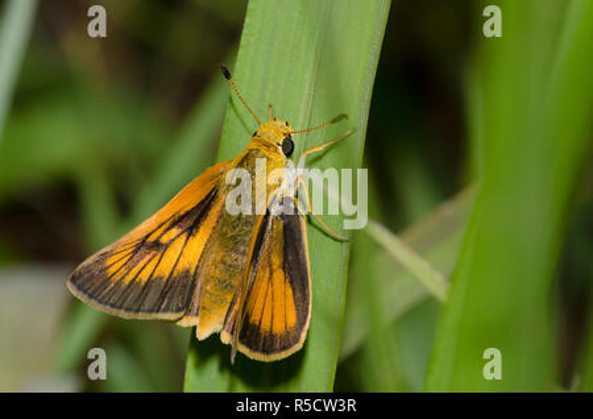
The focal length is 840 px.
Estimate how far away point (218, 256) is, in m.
0.059
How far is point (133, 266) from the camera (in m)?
0.059
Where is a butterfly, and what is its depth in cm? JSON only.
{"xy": [218, 256], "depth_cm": 5.9}
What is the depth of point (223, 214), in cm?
6.0
